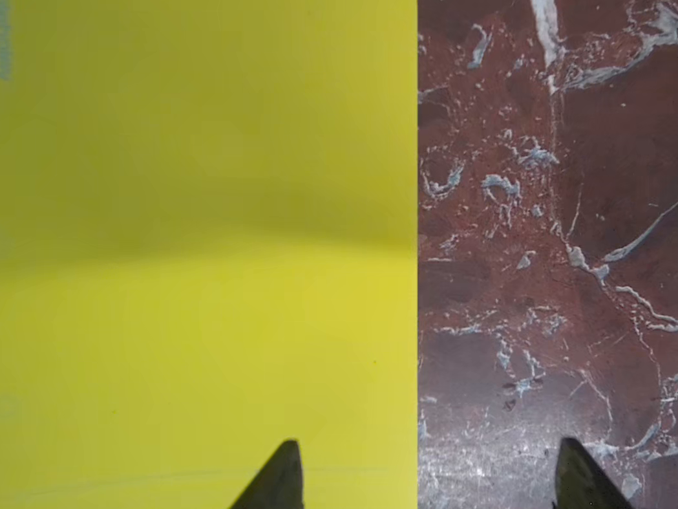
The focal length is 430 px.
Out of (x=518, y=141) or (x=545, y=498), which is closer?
(x=518, y=141)

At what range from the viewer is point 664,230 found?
17.0cm

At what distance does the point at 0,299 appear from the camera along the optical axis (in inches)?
6.38

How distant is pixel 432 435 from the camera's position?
0.177 meters

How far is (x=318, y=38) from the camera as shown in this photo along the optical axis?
151 millimetres

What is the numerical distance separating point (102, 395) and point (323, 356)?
72mm

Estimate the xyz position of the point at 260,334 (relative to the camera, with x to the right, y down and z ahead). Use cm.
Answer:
(-2.6, 2.6, 16.7)

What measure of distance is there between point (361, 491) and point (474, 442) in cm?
4.8

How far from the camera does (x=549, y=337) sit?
17.4 cm

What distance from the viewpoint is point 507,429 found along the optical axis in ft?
0.587

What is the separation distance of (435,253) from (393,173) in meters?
0.034

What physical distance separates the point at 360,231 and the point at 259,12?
7.9 centimetres

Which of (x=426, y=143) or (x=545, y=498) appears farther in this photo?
(x=545, y=498)

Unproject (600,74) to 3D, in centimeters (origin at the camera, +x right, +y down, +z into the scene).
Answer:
(10.9, -7.0, 15.9)

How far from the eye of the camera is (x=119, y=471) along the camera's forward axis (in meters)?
0.172

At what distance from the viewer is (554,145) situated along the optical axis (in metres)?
0.162

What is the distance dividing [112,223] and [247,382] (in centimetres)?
6.7

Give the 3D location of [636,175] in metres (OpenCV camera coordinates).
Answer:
(0.129, -0.032, 0.166)

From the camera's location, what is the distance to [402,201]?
0.161 metres

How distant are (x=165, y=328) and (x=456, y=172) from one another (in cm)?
11.5
